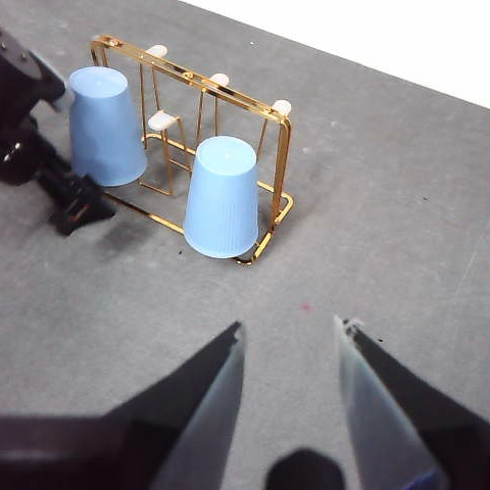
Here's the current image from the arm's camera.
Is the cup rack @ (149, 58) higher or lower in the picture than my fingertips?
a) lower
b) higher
b
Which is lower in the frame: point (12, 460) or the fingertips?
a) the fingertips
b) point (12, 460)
b
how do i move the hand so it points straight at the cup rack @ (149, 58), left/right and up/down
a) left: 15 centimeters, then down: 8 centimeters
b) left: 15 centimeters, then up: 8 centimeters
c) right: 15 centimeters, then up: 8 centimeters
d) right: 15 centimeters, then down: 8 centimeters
b
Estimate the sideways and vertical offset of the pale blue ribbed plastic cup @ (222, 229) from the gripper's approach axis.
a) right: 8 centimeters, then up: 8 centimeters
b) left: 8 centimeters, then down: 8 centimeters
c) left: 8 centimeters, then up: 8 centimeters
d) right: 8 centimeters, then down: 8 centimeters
b
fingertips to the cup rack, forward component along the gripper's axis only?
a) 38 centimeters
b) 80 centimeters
a
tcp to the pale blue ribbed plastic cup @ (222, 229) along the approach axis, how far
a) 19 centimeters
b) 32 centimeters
b
